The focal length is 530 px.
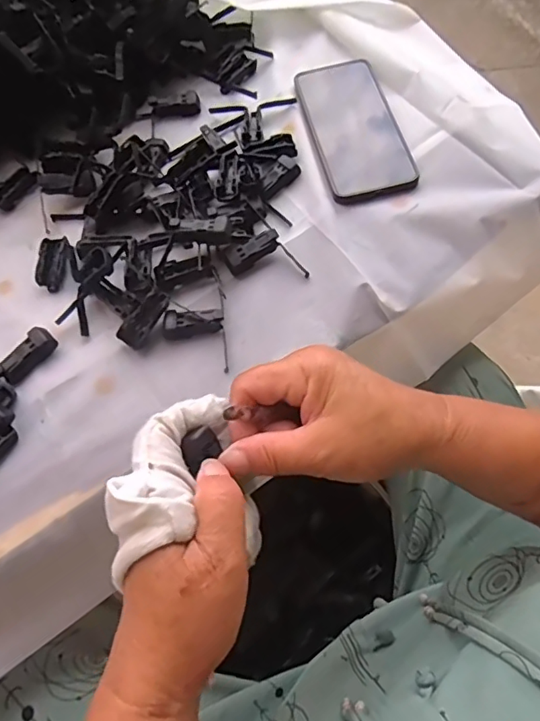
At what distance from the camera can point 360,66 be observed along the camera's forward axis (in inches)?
20.22

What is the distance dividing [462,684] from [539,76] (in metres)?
1.46

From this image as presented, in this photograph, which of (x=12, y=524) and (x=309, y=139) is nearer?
(x=12, y=524)

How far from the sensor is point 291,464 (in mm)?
270

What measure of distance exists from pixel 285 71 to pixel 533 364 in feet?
2.21

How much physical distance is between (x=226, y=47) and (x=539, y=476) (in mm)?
511

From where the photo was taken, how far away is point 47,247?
45.5 cm

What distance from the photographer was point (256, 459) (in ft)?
0.89

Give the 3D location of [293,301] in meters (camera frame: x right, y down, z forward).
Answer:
(0.019, -0.047, 0.422)

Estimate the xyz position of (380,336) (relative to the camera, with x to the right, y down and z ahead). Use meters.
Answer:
(0.087, -0.019, 0.413)

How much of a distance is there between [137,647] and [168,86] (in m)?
0.50

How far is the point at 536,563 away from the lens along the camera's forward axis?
30.1cm

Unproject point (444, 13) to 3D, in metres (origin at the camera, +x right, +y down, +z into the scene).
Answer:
(0.488, -0.970, 1.434)

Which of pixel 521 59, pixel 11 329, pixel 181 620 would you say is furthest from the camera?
pixel 521 59

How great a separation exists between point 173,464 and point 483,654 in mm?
171

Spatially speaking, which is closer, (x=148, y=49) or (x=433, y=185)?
(x=433, y=185)

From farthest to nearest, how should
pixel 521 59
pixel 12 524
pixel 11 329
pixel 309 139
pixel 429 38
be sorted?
pixel 521 59 > pixel 429 38 > pixel 309 139 > pixel 11 329 > pixel 12 524

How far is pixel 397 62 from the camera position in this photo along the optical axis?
507 mm

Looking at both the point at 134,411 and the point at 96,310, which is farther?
the point at 96,310

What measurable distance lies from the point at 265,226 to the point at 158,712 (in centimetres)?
34.1

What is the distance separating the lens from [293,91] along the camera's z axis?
0.51 meters

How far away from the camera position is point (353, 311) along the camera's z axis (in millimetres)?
409

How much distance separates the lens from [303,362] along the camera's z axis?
10.85 inches
